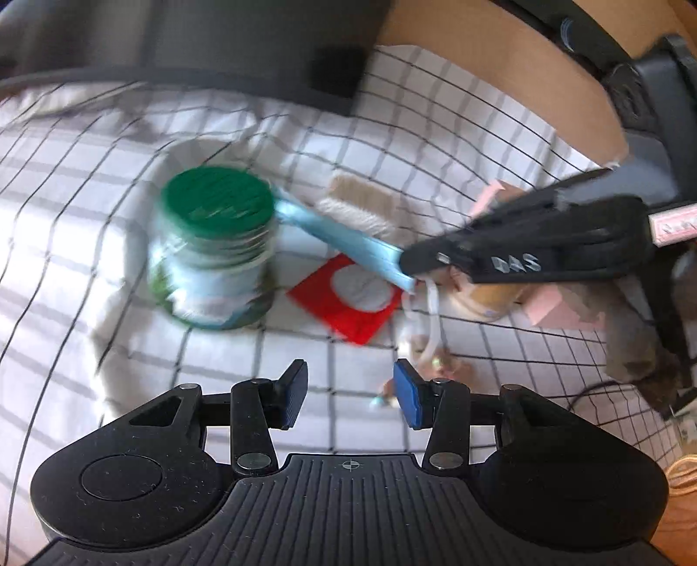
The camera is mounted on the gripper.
Which is nearest the camera out of the beige-and-white folded cloth at (361, 204) and pixel (132, 358)?
A. pixel (132, 358)
B. the beige-and-white folded cloth at (361, 204)
A
Find the depth of the white sheet at (87, 243).
A. 6.4 in
B. 9.1 in
A
How far away from the viewer does the flat red square card at (348, 304) sit?
A. 4.9 in
B. 6.8 in
C. 9.7 in
C
Check whether the distance from the camera to the green-lidded jar at (214, 248) is below 8.4 in.
A. No
B. Yes
B
In this photo, does pixel (381, 284) lie less than 26 in from the point the shot was taken from?
A. No
B. Yes
B
Give the depth of the tan round container at (487, 300) relative to the camera.
A. 5.6 in
B. 19.3 in
C. 10.4 in
D. 35.9 in
C
Which is closest to the camera between pixel (390, 83) and pixel (321, 23)?
A. pixel (390, 83)
B. pixel (321, 23)
B
